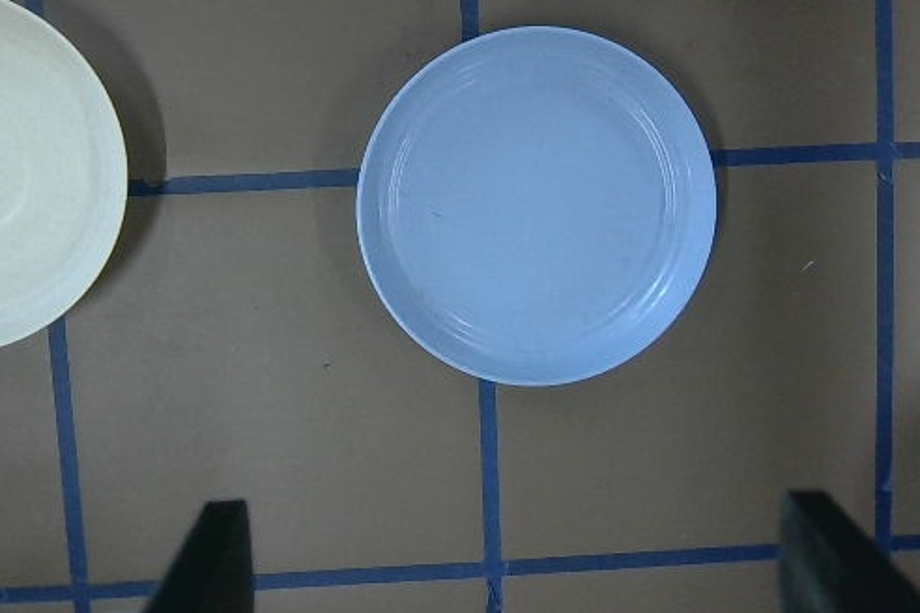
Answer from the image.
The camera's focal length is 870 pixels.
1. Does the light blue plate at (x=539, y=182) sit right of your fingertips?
yep
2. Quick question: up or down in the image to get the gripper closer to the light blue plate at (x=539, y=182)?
up
